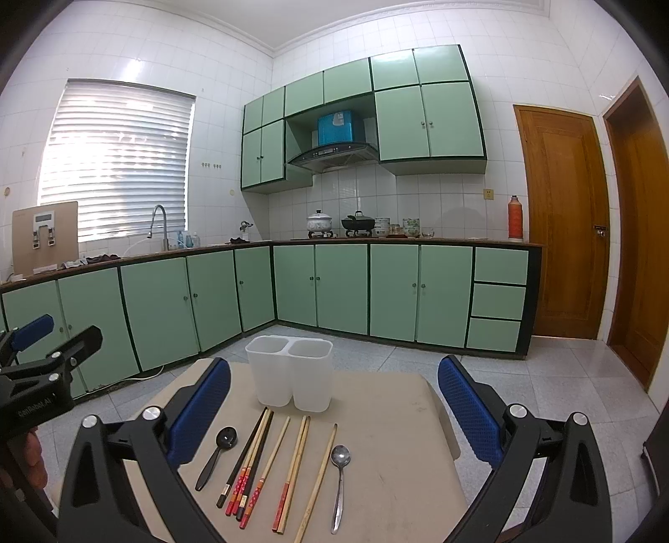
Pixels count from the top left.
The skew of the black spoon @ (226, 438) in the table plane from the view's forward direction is 5°.
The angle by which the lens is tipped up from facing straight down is 82°.
